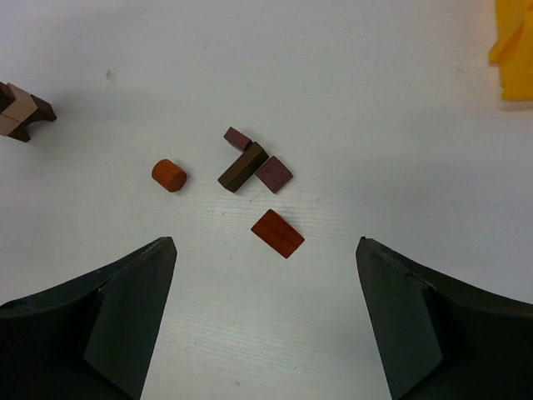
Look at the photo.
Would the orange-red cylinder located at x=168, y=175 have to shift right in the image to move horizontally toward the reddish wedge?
yes
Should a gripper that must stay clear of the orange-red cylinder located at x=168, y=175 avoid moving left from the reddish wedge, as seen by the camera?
yes
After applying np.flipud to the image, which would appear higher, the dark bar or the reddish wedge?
the reddish wedge
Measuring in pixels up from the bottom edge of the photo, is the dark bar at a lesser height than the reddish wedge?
no
